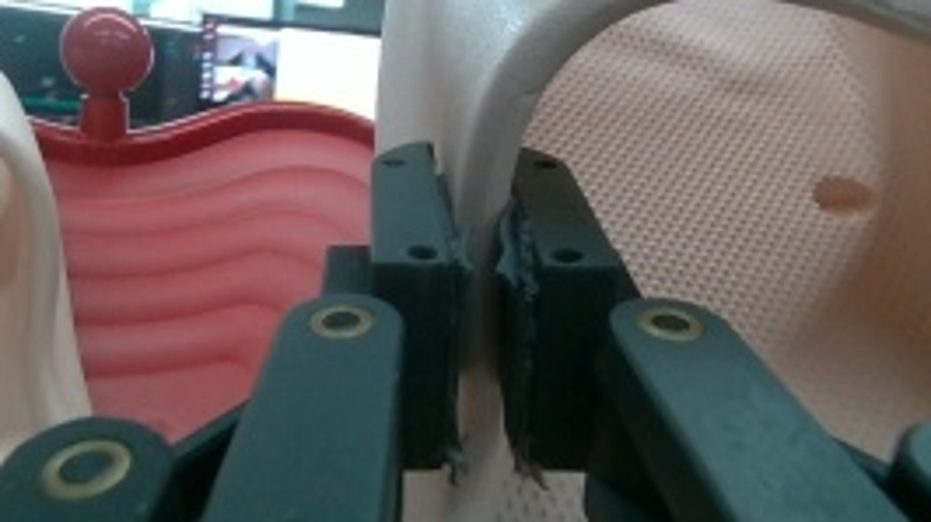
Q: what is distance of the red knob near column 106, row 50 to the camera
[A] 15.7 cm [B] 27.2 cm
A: [B]
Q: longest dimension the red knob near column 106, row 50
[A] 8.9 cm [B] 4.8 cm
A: [B]
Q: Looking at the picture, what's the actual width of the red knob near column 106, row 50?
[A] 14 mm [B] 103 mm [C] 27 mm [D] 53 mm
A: [C]
